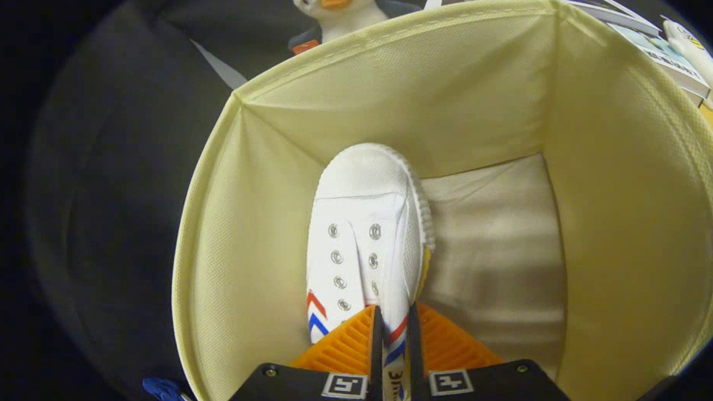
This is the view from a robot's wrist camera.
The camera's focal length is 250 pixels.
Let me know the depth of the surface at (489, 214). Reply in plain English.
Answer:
The surface at (489, 214) has a depth from the camera of 19.8 cm.
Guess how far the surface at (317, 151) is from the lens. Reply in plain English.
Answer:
The surface at (317, 151) has a depth from the camera of 19.7 cm.
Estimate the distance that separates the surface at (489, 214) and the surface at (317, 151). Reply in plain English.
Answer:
The direct distance between the surface at (489, 214) and the surface at (317, 151) works out to 15.8 cm.
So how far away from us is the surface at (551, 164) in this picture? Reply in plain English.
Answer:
The range from the camera to the surface at (551, 164) is 15.4 cm.
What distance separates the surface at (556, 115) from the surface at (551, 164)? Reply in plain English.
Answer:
The surface at (551, 164) lies at a distance from the surface at (556, 115) of about 5.6 cm.
